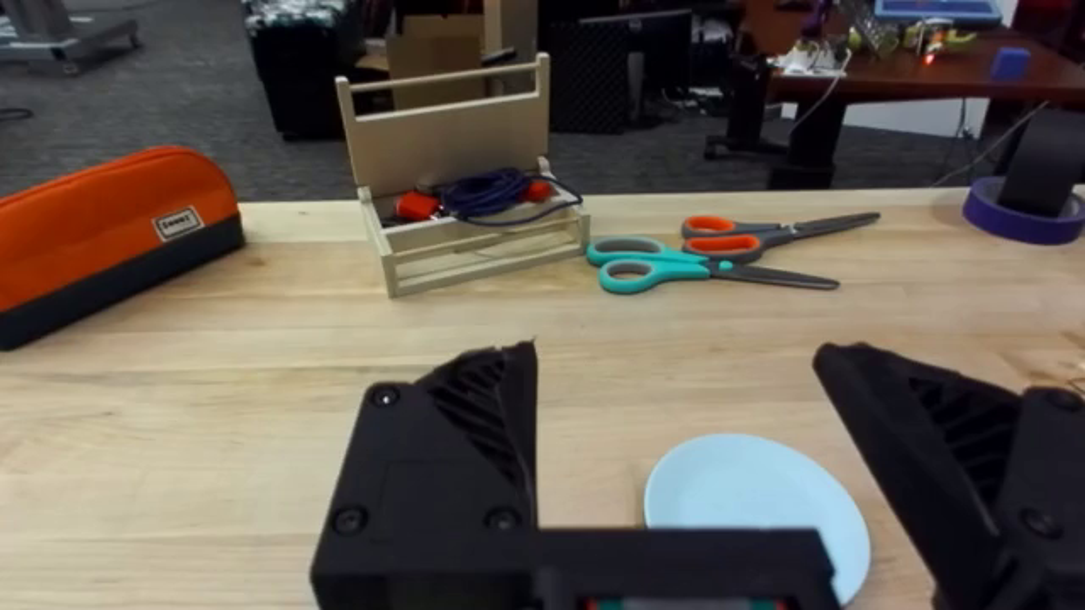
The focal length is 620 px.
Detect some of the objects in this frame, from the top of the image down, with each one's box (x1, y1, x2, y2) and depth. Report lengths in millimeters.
brown wooden desk: [743, 0, 1085, 188]; 1796 mm
cardboard box: [387, 15, 485, 110]; 2681 mm
blue cube: [990, 47, 1031, 81]; 1272 mm
wooden box: [336, 54, 590, 297]; 561 mm
orange pencil case: [0, 146, 244, 349]; 485 mm
dark blue cable: [439, 168, 583, 227]; 561 mm
purple tape roll: [963, 176, 1085, 246]; 584 mm
brown wooden desk: [0, 190, 1085, 610]; 389 mm
orange scissors: [682, 212, 880, 263]; 561 mm
teal scissors: [587, 237, 839, 295]; 534 mm
light blue plate: [644, 434, 871, 605]; 355 mm

